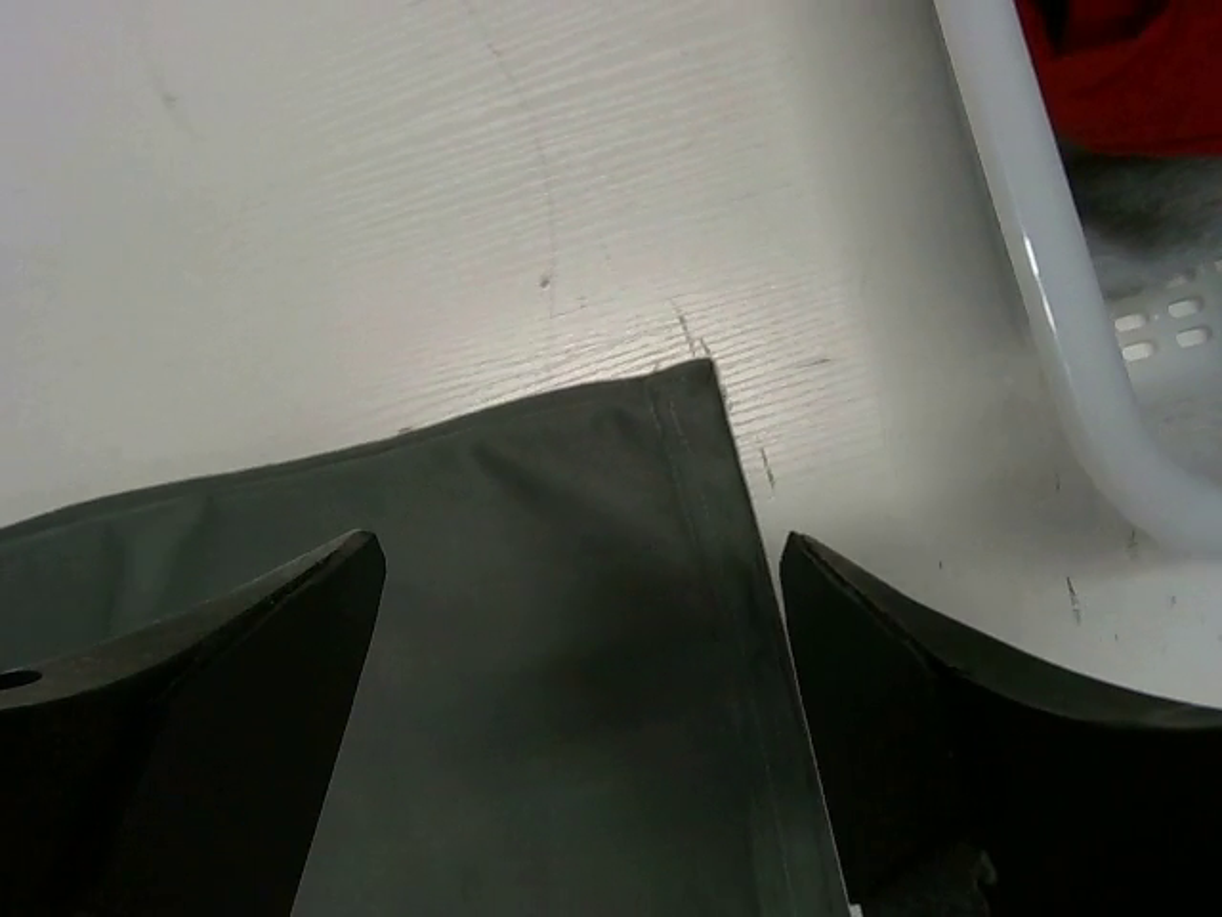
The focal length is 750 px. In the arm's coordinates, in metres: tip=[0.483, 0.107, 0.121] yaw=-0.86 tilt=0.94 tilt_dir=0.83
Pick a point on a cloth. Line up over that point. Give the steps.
Cloth: pixel (1127, 67)
Going straight down, the gripper lands at: (642, 532)
Offset right in the image ≈ 0.110 m
Offset up in the image ≈ 0.100 m
Image right, in the arm's axes = (cos(yaw), sin(yaw)) = (cos(-0.86), sin(-0.86)) = (0.652, -0.758)
Image up, in the arm's axes = (-sin(yaw), cos(yaw)) = (0.758, 0.652)
Move = offset right × image right + offset up × image up = 0.110 × (0.652, -0.758) + 0.100 × (0.758, 0.652) = (0.148, -0.018) m
Goal = tip + move = (0.483, 0.107) + (0.148, -0.018) = (0.631, 0.089) m
Length of the move = √(0.148² + (-0.018)²) = 0.149 m
Lined up already (within 0.02 m)? 0.149 ≥ 0.02, so no
